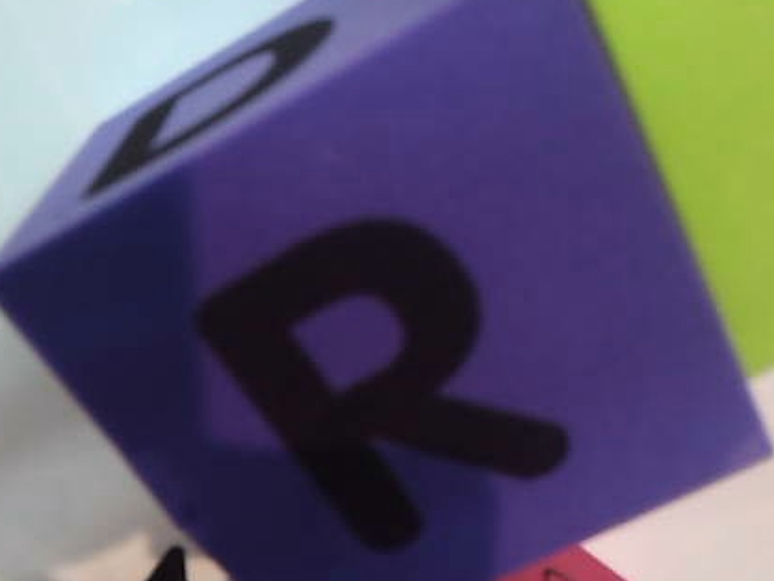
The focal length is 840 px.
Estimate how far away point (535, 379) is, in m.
0.071
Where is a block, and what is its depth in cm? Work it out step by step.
Position in the image: (368, 290)
Edge pixels: (97, 420), (652, 164)
Size in pixels = √((652 − 97)² + (420 − 164)²) = 611 px
Actual size ≈ 4.9 cm
Distance from the camera = focal length × actual size / size in pixels = 840 × 4.9 / 611 = 6.7 cm
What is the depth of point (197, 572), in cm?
14.5
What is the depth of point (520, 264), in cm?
6.7
